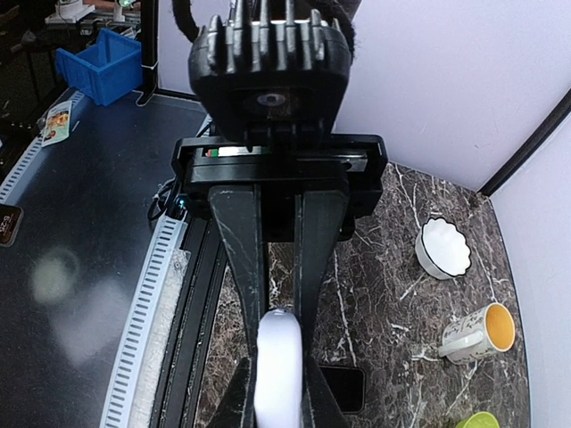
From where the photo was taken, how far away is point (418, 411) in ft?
1.329

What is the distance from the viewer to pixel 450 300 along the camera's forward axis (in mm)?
544

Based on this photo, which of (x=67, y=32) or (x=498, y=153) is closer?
(x=498, y=153)

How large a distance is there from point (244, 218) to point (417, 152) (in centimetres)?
77.2

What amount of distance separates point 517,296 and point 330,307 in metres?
0.560

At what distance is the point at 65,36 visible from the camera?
2.688 ft

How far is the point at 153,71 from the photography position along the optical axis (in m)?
0.631

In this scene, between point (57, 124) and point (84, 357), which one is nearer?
point (84, 357)

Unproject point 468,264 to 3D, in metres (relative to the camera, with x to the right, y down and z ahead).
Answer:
(0.402, 0.104, 0.550)

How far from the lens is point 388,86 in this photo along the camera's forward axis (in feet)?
2.043

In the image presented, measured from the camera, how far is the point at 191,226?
1.663ft

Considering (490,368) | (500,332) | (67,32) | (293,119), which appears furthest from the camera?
(67,32)

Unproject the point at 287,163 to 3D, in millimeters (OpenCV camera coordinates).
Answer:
(4, -21, 127)

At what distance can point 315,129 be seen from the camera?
0.089 metres

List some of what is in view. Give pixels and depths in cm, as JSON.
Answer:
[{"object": "case", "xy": [279, 366], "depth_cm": 7.1}, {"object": "phone", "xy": [343, 388], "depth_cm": 40.0}]

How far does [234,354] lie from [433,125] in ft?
2.250

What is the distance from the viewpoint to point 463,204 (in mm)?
720

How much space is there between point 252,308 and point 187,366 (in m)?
0.341
